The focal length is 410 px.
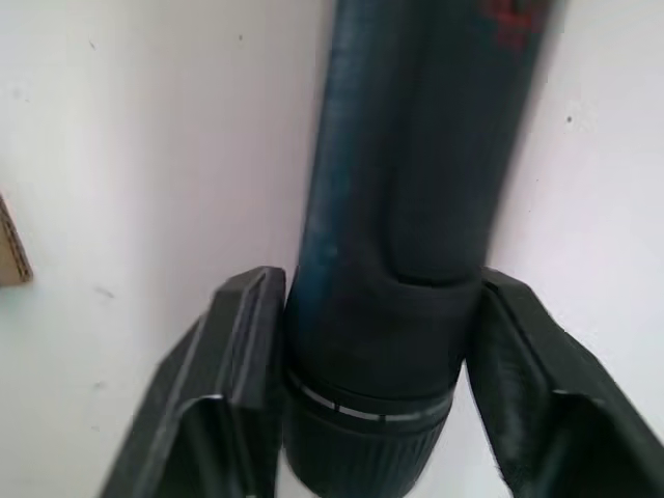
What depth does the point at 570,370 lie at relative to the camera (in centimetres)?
6.1

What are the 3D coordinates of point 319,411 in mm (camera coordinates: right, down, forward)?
(-2, 32, 79)

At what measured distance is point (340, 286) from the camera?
0.071 meters

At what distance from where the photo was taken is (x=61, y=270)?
11.6 centimetres

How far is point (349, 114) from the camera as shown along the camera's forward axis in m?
0.065

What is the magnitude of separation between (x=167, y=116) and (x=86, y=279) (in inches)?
2.16

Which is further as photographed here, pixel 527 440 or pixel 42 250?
pixel 42 250

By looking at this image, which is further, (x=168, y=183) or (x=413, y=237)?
(x=168, y=183)

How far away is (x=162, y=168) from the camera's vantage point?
0.101m

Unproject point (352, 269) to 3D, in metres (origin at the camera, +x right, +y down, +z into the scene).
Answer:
(0.003, 0.004, 0.070)

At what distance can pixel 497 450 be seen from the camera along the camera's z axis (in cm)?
7.3

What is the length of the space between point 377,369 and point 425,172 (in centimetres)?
3.5

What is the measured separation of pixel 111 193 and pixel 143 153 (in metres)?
0.015

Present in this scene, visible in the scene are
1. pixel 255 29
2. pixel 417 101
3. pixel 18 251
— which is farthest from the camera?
pixel 18 251

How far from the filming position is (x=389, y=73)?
2.40 inches

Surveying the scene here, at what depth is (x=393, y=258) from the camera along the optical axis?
0.069 metres

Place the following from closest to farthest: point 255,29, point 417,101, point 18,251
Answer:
1. point 417,101
2. point 255,29
3. point 18,251

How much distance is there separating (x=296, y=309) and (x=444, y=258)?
0.029m

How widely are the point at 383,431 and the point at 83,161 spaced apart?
9.7 cm

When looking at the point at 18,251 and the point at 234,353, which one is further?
the point at 18,251

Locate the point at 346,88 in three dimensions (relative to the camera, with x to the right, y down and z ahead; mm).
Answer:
(2, -26, 66)

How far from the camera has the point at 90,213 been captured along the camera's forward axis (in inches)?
4.26
